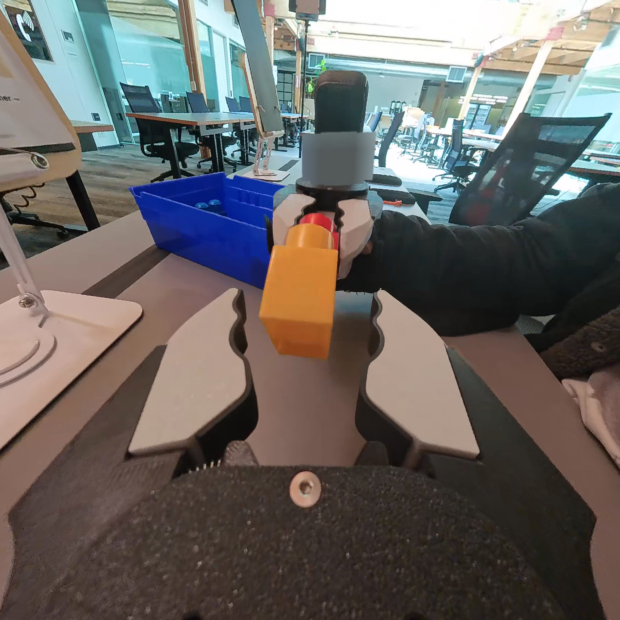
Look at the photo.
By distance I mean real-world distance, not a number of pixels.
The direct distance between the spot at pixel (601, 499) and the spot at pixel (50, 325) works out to 55cm.
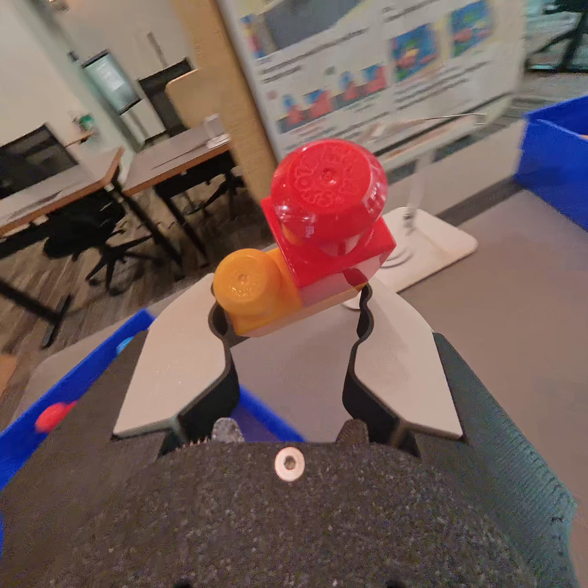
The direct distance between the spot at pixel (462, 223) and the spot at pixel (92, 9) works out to 704cm.
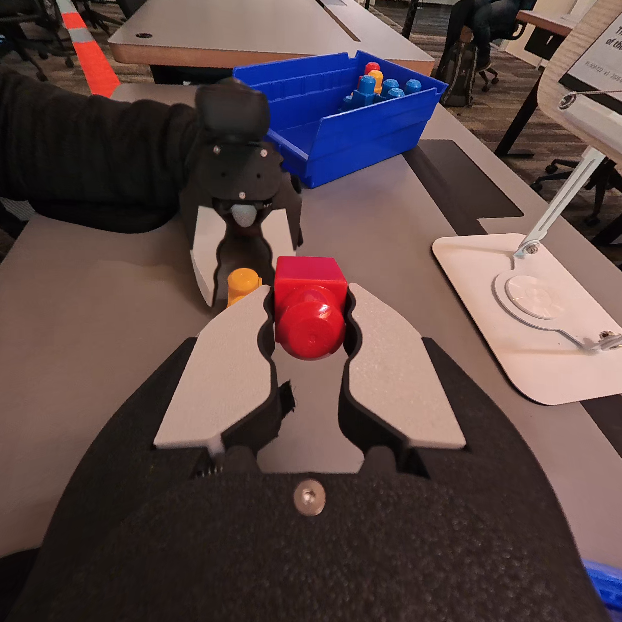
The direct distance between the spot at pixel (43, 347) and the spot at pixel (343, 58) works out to 66cm.
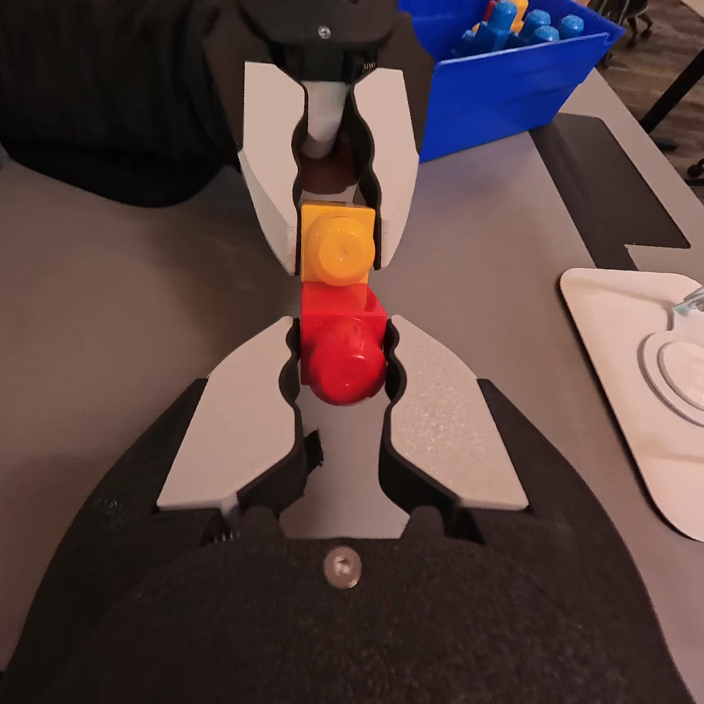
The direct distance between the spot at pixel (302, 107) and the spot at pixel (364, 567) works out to 17cm.
